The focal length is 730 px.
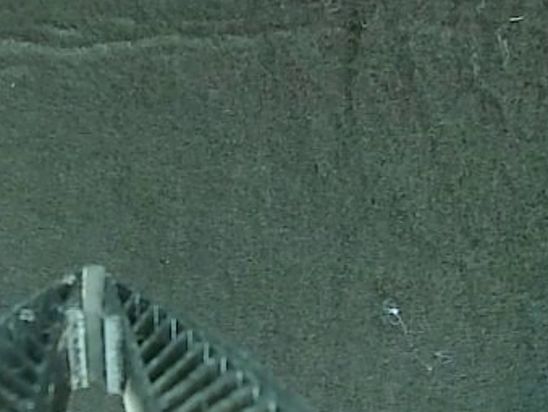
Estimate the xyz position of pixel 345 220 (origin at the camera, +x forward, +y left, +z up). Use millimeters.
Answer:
(287, -27, -5)

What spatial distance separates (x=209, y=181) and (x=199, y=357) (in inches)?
6.45

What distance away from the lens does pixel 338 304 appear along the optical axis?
0.301 metres

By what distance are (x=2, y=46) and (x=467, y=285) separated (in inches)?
7.92

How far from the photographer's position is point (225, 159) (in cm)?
26.6

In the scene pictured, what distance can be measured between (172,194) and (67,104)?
51 mm

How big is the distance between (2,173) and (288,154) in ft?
0.339

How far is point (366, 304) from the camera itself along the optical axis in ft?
0.997

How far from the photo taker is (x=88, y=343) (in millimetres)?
121

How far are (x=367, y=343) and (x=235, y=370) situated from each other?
0.213 metres

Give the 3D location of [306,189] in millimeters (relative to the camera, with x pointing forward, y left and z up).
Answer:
(278, -12, 6)

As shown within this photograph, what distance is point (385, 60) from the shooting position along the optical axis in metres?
0.266

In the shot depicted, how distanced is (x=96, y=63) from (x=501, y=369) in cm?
21.3

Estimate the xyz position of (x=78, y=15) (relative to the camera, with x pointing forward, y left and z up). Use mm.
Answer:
(233, 63, 63)

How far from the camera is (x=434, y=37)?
0.266 metres

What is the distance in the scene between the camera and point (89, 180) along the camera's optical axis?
25.8cm

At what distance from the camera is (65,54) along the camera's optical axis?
23.8 cm

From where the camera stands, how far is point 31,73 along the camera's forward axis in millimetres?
237
